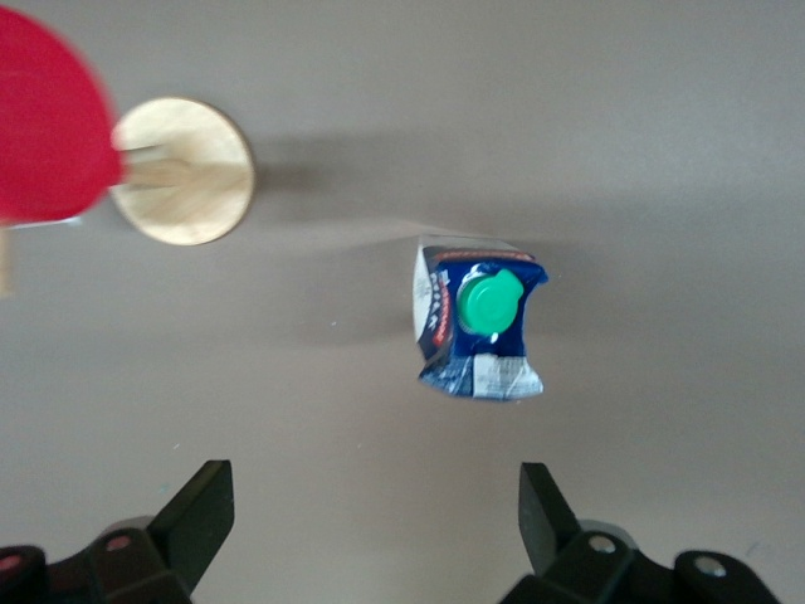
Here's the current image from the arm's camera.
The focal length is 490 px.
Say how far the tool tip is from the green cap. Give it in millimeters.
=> 123
